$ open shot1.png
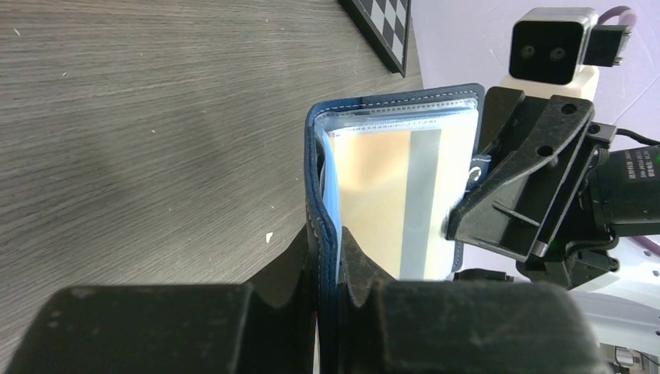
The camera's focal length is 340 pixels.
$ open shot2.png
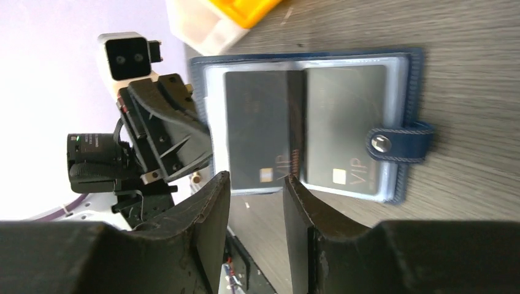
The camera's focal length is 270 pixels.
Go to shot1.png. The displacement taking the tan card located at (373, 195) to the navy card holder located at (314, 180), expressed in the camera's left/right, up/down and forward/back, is 2.5 cm left, 0.6 cm up and 3.8 cm back.
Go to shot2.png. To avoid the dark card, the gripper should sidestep left.
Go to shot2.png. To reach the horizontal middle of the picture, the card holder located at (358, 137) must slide left.
